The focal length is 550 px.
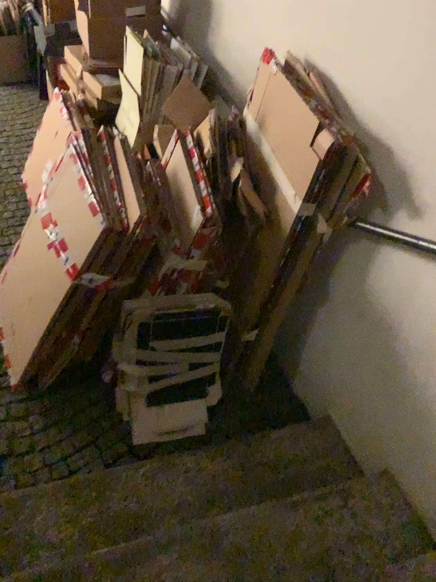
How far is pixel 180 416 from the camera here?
2201mm

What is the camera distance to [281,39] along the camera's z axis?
2022 millimetres

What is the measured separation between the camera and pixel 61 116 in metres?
2.64

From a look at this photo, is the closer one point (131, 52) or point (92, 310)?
point (92, 310)

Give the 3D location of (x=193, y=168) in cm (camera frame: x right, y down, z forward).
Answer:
(-9, -45, 202)

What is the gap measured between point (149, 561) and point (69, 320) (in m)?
0.89

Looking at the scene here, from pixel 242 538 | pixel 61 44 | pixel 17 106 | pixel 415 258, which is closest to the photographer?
pixel 415 258

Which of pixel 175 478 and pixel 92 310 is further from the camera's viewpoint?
pixel 92 310

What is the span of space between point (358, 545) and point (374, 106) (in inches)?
52.0

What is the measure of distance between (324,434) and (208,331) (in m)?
0.59

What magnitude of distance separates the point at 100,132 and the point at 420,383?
4.95 ft

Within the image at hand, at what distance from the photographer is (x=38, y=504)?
1.79m

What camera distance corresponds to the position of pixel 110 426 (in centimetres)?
217

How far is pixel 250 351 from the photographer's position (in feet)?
7.29

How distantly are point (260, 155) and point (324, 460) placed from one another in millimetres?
1139

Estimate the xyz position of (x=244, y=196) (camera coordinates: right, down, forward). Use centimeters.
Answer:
(10, -34, 199)

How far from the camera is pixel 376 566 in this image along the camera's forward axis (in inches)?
62.3

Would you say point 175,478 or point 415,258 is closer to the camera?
point 415,258

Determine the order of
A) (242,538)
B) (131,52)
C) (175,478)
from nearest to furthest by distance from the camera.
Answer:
(242,538) → (175,478) → (131,52)

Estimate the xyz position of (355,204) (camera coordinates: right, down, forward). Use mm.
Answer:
(435, -272, 1719)

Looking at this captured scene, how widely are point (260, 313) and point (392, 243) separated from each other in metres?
0.64

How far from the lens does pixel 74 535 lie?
1689 millimetres

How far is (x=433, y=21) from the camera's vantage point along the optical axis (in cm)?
135
